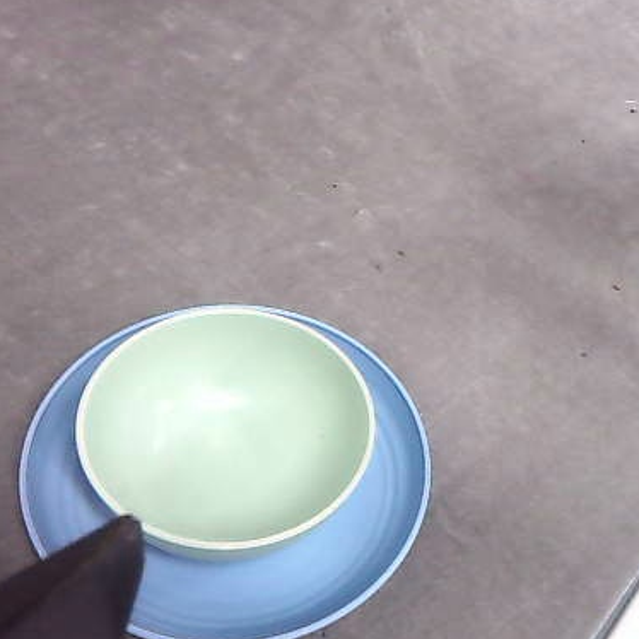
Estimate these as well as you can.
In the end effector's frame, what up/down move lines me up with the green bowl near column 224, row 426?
It's 0.119 metres down.
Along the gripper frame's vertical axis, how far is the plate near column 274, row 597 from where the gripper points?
Move 0.173 metres down.
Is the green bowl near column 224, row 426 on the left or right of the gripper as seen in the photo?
It's left for the green bowl near column 224, row 426.
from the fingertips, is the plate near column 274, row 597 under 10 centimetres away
no
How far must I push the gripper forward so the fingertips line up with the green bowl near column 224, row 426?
Estimated 0.279 metres.
